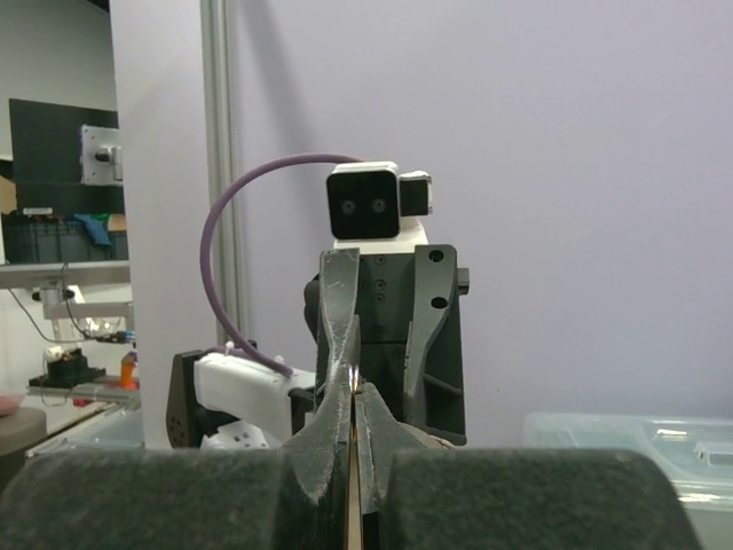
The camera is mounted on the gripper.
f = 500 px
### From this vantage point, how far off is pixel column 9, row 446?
Close to 2224mm.

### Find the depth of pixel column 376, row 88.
The camera is 677mm from pixel column 376, row 88.

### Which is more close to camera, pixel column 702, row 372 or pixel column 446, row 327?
I'd say pixel column 446, row 327.

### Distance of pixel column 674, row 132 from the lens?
It's 590mm away.

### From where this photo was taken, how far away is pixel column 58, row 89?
It's roughly 3029mm from the lens.

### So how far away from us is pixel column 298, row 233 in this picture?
I'd say 727mm.

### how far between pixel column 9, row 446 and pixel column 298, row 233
They're about 2305mm apart.

